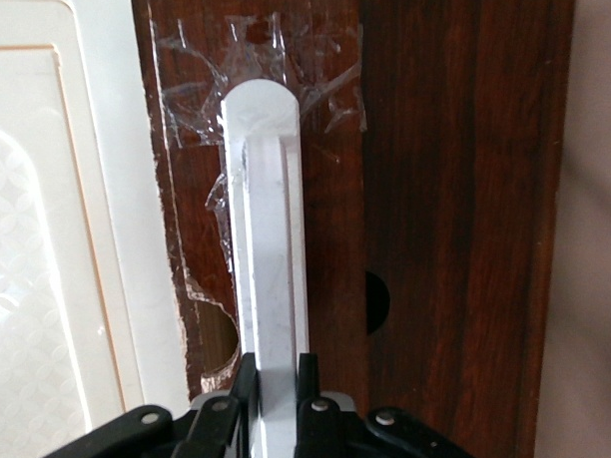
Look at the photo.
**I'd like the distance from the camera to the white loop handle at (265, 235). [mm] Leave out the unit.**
126

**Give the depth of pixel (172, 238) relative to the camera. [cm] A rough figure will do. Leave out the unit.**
16

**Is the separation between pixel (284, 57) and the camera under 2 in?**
no

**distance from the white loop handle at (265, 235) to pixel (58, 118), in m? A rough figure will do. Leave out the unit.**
0.14

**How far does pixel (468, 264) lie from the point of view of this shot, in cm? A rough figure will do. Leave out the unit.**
21

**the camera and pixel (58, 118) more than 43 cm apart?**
no

